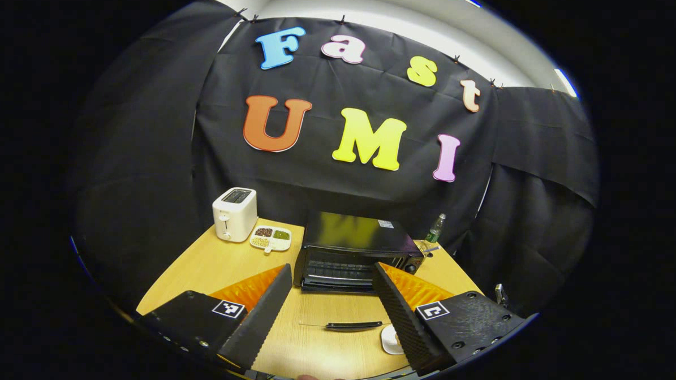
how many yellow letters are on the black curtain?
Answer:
there are two yellow letters.
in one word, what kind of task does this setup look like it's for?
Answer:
cooking
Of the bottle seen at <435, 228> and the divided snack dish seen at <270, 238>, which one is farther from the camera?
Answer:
the bottle
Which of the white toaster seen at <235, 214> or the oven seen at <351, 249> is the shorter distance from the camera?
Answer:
the oven
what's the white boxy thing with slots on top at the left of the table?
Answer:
a toaster
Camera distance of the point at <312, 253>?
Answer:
36 cm
